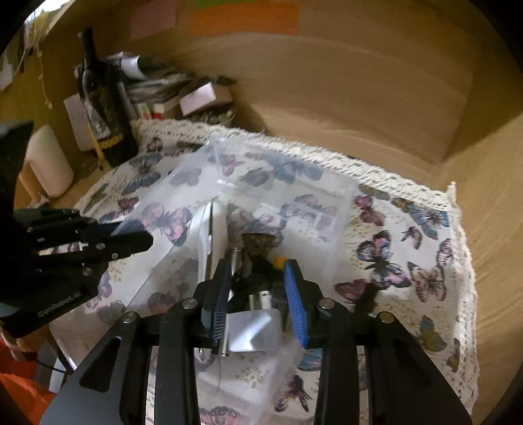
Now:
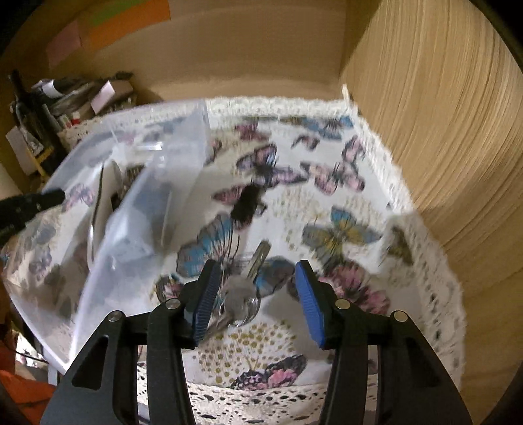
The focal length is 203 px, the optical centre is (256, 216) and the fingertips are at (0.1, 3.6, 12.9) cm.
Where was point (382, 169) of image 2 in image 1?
[462, 284]
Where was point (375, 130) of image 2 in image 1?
[468, 244]
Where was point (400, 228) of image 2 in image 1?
[458, 340]
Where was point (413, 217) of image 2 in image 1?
[470, 335]
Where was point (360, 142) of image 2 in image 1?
[451, 246]
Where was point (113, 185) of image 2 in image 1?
[224, 241]
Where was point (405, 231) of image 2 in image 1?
[460, 344]
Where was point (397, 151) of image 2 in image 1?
[482, 274]
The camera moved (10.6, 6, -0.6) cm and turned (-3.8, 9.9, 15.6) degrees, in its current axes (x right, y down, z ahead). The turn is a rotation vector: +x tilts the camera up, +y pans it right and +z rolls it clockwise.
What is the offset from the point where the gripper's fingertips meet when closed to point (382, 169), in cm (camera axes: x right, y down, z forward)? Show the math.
Match in image 1: (462, 284)
Lens distortion: too large to triangulate
Depth by eye: about 19.7 cm
Right of the camera: about 14.6 cm
Down from the camera: about -5.4 cm
From the fingertips = (right, down, depth) - fingertips = (14.6, -5.4, 19.7) - (0.1, 3.6, 12.9) = (14.5, -9.0, 6.8) cm
Is that point where the fingertips would close? no
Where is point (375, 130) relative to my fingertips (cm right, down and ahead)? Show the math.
Match in image 1: (468, 244)
Lens distortion: too large to triangulate
Depth by eye: about 20.6 cm
Right of the camera: about 15.1 cm
Down from the camera: about -10.8 cm
From the fingertips = (right, down, depth) - fingertips = (15.1, -10.8, 20.6) - (0.1, 3.6, 12.9) = (15.0, -14.4, 7.7) cm
Is that point where the fingertips would close? no
